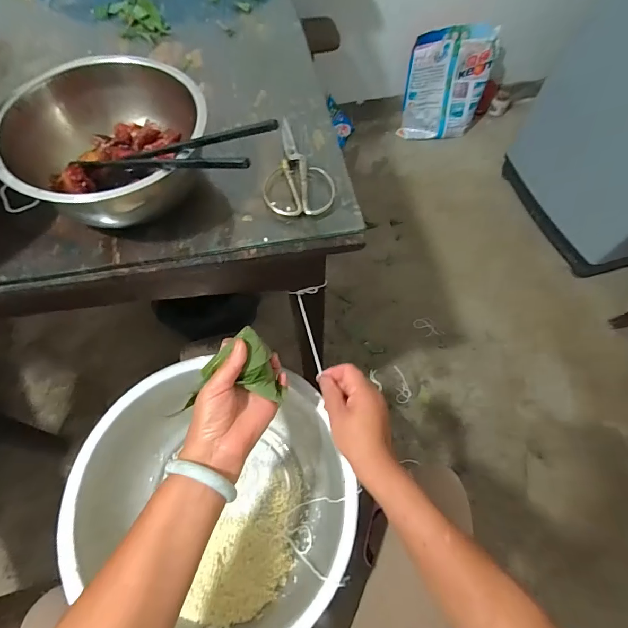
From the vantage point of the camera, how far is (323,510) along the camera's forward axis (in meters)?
0.54

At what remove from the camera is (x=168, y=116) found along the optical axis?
1.383 ft

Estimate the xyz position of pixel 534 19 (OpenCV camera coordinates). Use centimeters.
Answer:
(80.8, -107.8, 140.0)

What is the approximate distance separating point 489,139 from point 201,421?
1.67m

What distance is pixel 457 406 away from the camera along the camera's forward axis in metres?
1.15

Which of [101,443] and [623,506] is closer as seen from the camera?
[101,443]

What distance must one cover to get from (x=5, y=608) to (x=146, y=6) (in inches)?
38.27

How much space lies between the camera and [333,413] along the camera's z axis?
1.429 feet

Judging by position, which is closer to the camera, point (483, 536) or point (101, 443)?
point (101, 443)

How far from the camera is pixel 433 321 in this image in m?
1.28

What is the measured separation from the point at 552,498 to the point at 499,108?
1538mm

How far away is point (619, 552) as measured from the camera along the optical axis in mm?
970

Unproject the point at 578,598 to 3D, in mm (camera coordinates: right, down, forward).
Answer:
(667, 716, 961)

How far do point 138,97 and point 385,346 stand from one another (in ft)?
3.17

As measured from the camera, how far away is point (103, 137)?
428 millimetres

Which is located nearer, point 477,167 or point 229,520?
point 229,520

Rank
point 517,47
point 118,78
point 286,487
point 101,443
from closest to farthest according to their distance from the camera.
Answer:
point 118,78 → point 101,443 → point 286,487 → point 517,47

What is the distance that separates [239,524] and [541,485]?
881 mm

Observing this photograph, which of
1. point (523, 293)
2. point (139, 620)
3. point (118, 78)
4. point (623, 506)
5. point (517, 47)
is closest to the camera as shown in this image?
point (139, 620)

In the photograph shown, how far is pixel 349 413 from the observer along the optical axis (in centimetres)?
43.1

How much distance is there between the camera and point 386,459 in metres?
0.41

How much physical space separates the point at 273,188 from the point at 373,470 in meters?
0.33

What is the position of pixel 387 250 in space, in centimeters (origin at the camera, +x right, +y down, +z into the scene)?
(27.5, -23.5, 141.9)
